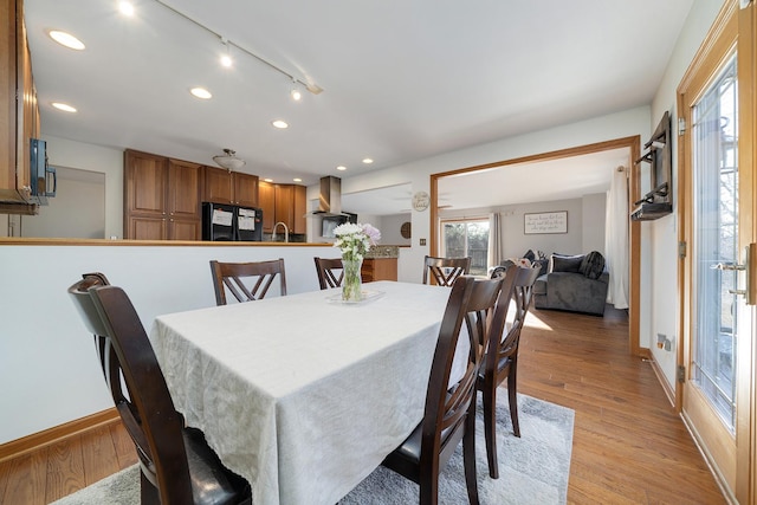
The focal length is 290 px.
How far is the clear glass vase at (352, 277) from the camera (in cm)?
146.9
